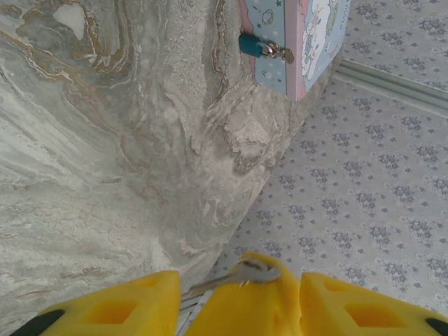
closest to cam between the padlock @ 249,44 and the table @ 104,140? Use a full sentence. For the padlock @ 249,44 versus the table @ 104,140, closer to the camera is the table.
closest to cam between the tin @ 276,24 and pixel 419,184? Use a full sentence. For the tin @ 276,24 versus pixel 419,184, closer to the camera is the tin @ 276,24.
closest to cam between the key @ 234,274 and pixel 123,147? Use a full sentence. For the key @ 234,274 versus pixel 123,147, closer to the camera is the key @ 234,274.
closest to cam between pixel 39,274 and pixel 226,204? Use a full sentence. For pixel 39,274 versus pixel 226,204, closer to the camera is pixel 39,274.
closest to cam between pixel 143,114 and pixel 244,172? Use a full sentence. For pixel 143,114 versus pixel 244,172, closer to the camera is pixel 143,114.
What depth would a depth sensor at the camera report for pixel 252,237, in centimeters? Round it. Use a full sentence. Pixel 252,237 has a depth from the camera of 75 cm.
